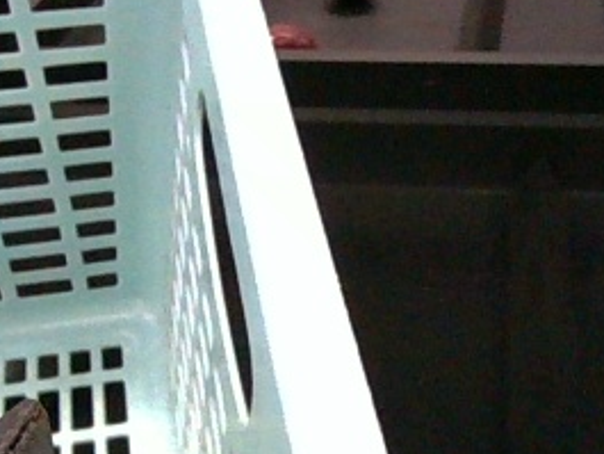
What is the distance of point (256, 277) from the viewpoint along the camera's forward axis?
0.192 meters

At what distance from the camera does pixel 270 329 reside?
182mm

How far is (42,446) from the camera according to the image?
0.322ft

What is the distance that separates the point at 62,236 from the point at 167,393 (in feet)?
0.251

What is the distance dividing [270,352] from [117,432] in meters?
0.196

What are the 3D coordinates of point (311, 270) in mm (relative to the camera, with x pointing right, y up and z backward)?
(2, -9, -193)

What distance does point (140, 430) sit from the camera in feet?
1.166

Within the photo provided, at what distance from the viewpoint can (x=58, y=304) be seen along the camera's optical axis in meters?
0.392

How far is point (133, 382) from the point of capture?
0.371m

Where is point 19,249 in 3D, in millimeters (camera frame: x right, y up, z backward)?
(-114, -9, -372)

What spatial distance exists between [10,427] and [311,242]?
111 millimetres

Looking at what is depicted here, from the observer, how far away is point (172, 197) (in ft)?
1.157

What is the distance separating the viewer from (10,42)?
1.100 ft

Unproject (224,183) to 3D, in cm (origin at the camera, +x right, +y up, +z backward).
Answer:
(-1.8, 1.0, -22.0)

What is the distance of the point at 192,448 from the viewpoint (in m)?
0.304
